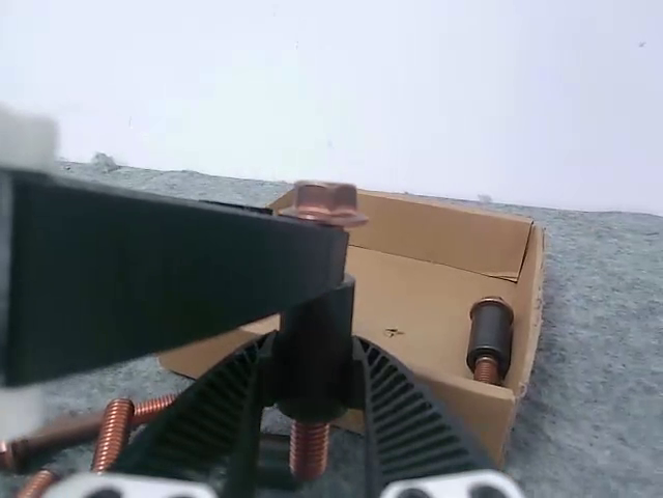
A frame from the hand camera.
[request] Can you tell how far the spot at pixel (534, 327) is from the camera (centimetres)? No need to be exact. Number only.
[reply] 18
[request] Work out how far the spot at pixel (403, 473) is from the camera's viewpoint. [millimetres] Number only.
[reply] 77
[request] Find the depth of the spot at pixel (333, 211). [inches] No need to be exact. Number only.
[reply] 4
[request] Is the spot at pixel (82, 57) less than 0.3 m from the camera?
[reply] no
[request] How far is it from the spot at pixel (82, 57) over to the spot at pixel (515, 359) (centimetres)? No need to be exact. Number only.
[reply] 49
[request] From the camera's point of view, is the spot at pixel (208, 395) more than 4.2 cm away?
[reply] yes
